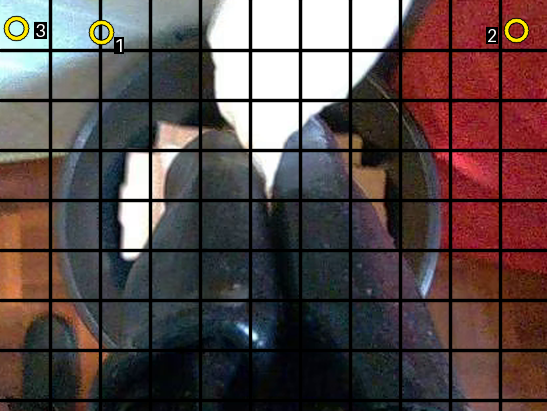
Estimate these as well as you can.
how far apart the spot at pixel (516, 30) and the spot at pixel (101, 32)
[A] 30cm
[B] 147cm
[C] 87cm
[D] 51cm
A

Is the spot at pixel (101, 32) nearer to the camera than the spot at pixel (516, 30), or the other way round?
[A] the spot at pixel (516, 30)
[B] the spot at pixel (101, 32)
A

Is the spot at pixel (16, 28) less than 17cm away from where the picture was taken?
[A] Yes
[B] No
B

